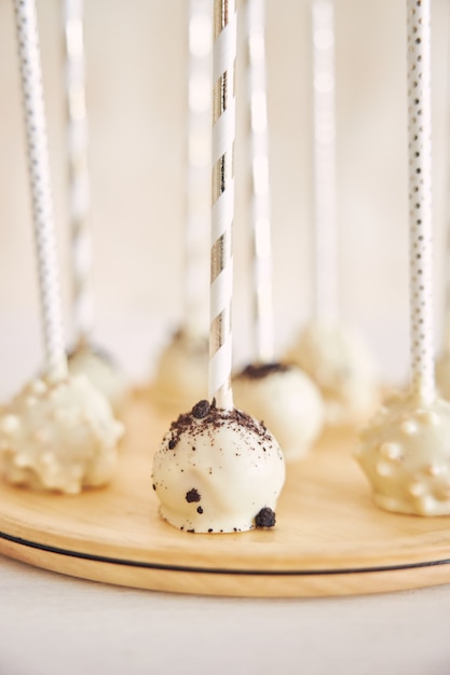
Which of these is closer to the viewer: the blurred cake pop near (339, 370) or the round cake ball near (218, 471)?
the round cake ball
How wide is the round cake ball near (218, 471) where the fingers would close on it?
3.5 cm
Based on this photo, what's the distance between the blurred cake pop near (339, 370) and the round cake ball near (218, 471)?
14.4 cm
